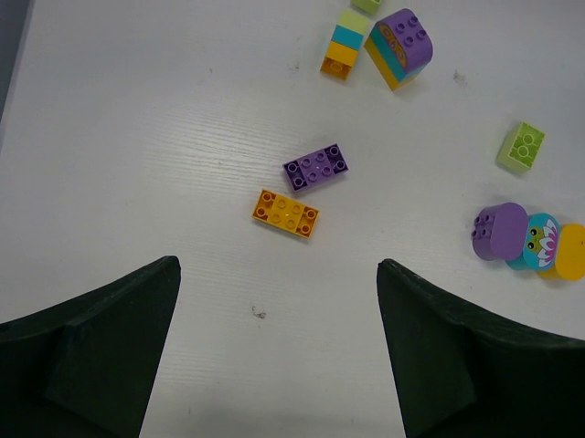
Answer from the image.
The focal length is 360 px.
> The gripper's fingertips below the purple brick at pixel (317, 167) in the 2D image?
yes
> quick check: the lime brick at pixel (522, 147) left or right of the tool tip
right
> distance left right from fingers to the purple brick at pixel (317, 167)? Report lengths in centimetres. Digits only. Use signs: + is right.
3.4
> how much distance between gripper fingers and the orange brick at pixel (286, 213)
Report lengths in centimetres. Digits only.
21.4
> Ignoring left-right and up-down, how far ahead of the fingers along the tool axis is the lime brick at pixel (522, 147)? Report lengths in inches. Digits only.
9.4
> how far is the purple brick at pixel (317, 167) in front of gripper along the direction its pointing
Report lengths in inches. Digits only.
7.8
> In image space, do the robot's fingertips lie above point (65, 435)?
yes
